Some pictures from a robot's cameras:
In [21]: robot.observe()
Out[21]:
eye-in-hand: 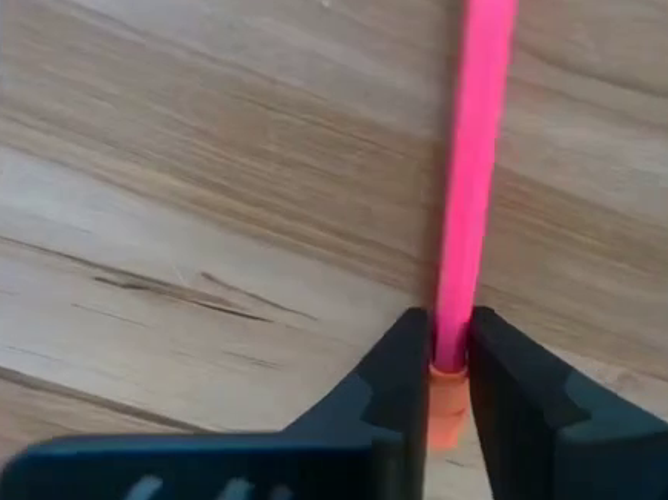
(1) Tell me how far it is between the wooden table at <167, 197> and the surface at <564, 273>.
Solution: Just about 8.1 centimeters.
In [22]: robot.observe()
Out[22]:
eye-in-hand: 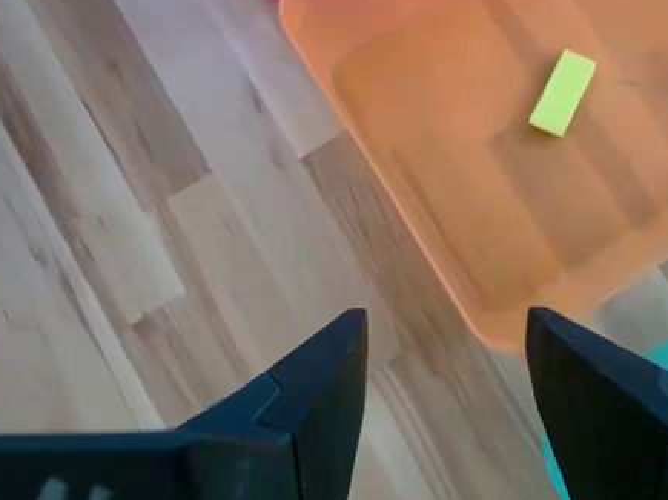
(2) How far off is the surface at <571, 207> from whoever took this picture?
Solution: Around 25.3 centimeters.
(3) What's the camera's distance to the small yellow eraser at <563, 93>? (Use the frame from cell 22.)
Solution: Roughly 25.1 centimeters.
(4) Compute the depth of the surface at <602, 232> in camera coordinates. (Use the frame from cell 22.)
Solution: About 24.9 centimeters.
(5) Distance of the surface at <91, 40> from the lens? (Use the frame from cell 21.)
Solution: Its depth is about 9.3 centimeters.
